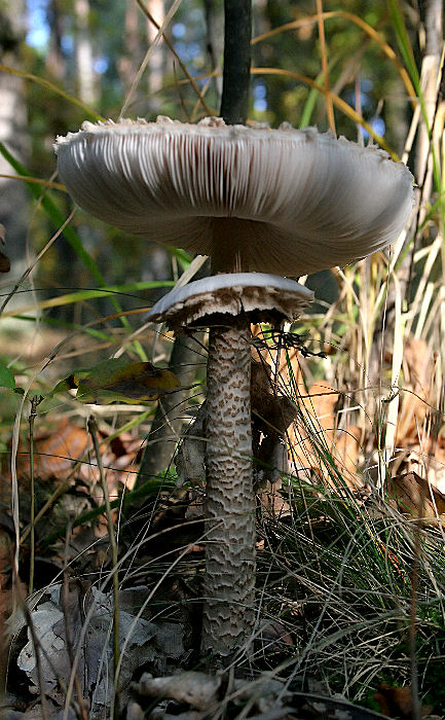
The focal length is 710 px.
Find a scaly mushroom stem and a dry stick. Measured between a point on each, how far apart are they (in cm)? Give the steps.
Scaly mushroom stem: pixel (229, 495), depth: about 32.9 cm
Dry stick: pixel (32, 490), depth: about 31.7 cm
Gap in the image plane: about 8.8 cm
Depth gap = 32.9 - 31.7 = 1.2 cm
Straight-line distance = sqrt(gap in the image plane^2 + depth gap^2) = sqrt(8.8^2 + 1.2^2) = 8.9 cm
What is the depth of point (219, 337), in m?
0.33
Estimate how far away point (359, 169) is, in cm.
27.7
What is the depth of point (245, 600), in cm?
32.7
